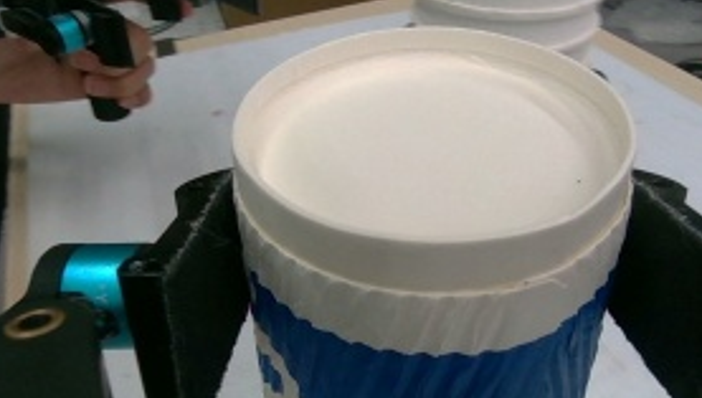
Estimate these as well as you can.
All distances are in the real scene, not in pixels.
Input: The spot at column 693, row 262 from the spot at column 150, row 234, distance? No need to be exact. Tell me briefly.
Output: ~33 cm
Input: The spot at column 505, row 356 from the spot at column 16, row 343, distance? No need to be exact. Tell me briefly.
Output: ~6 cm
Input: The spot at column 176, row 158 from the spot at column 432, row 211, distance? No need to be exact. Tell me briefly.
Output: ~38 cm
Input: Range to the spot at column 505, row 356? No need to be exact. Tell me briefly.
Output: Depth: 7 cm.
